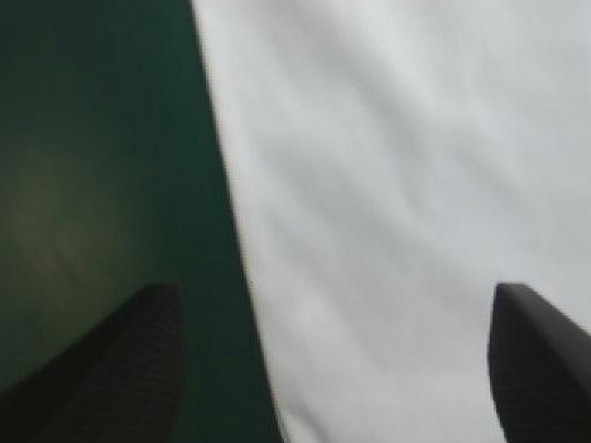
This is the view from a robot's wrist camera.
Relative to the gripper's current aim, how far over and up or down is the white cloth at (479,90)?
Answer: right 1.9 in and up 0.8 in
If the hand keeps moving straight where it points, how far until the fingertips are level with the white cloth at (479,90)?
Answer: 4.3 in
